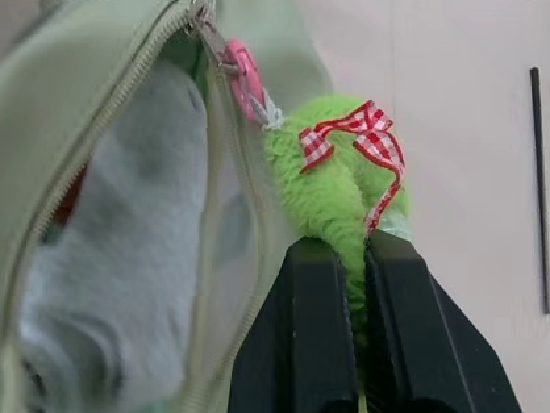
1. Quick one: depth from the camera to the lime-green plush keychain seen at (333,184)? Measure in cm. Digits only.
9.3
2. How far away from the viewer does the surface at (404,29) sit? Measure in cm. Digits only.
42.1
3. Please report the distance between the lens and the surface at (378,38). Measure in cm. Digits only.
40.5
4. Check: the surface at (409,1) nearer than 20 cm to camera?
No.
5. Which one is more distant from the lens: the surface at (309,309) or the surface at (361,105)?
surface at (361,105)
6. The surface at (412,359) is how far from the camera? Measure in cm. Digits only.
6.3
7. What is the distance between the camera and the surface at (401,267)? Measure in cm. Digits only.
7.7
